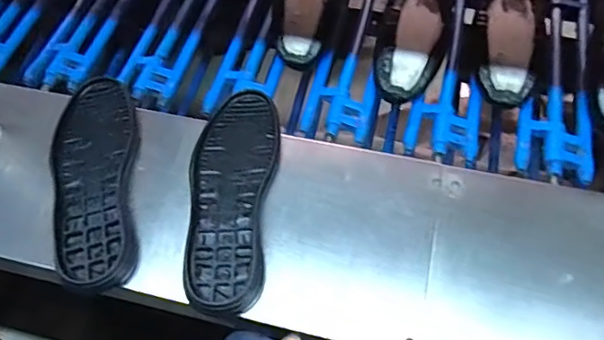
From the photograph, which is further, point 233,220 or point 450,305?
point 233,220

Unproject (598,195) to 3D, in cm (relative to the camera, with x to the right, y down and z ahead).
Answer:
(34.0, 2.9, 59.4)

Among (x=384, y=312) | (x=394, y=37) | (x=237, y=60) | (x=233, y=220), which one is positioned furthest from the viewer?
(x=237, y=60)

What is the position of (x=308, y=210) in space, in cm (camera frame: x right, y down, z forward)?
(0.8, 4.6, 59.9)

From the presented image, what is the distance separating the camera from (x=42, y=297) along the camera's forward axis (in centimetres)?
137.1

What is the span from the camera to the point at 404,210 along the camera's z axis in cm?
59.5

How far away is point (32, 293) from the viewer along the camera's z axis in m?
1.395

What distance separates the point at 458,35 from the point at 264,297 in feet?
1.635

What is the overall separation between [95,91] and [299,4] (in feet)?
0.999

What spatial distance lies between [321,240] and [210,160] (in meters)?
0.174

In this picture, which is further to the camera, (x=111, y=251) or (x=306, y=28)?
(x=306, y=28)

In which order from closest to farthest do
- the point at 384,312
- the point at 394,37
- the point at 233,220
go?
the point at 384,312 → the point at 233,220 → the point at 394,37

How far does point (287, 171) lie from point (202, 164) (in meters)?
0.105

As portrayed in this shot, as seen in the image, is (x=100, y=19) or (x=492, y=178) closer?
(x=492, y=178)

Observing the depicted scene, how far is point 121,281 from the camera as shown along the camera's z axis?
55.6 centimetres

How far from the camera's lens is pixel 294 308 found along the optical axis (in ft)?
1.775

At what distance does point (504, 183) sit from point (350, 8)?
416mm

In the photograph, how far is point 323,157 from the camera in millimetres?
636

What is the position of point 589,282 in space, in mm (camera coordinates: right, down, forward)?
(305, 120, 550)

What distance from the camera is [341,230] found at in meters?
0.584

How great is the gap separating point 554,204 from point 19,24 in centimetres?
83.9

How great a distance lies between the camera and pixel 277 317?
53.5 cm

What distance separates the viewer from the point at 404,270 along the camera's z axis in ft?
1.824
